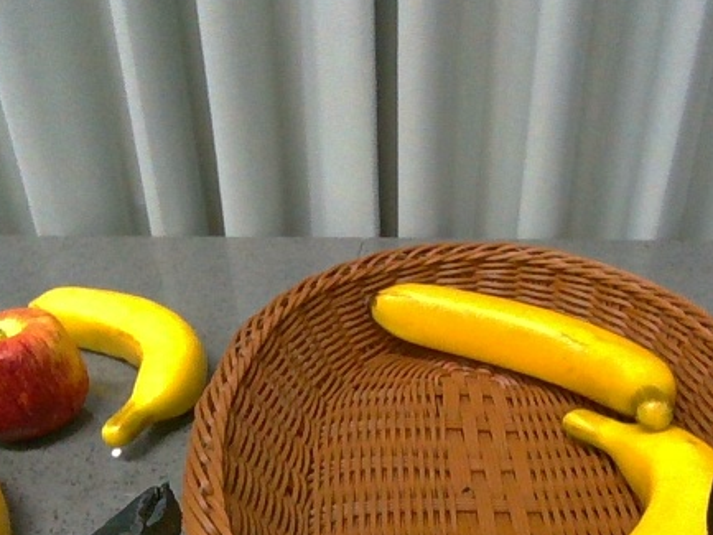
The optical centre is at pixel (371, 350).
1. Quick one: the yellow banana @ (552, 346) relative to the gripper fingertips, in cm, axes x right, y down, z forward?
(9.5, -2.5, 27.0)
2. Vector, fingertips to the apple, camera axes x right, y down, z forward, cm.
(-19.8, -1.4, 24.6)
